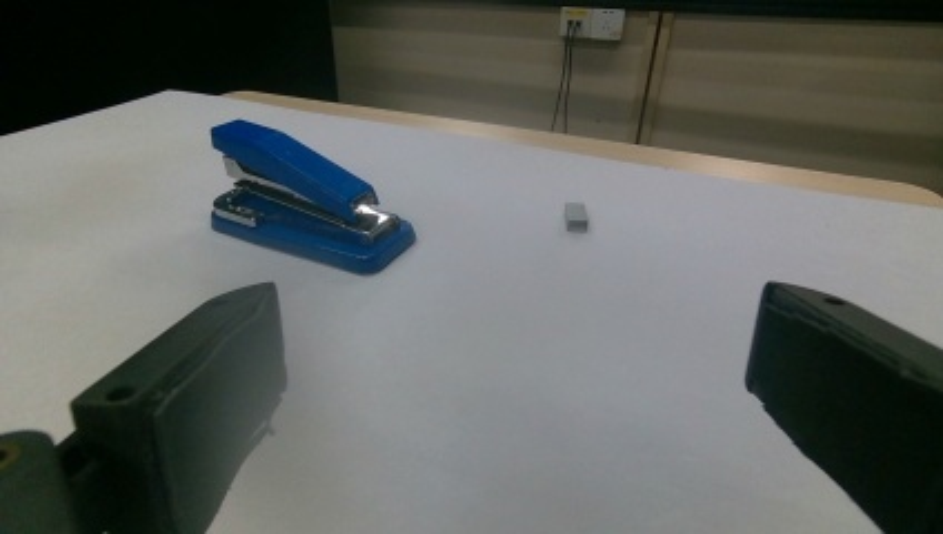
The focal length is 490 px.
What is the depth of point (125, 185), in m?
0.367
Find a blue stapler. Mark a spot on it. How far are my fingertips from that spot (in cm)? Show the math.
Where the fingertips would meet: pixel (509, 294), depth: about 11.2 cm
Blue stapler: pixel (299, 208), depth: about 28.4 cm
Ahead = object depth - fingertip depth = 28.4 - 11.2 = 17.2 cm
Right of the fingertips: about -11.0 cm
Down from the fingertips: about -4.1 cm
Straight-line distance = sqrt(ahead^2 + right^2 + down^2) = sqrt(17.2^2 + (-11.0)^2 + (-4.1)^2) = 20.8 cm
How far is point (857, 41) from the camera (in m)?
1.147
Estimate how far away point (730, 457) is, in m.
0.170
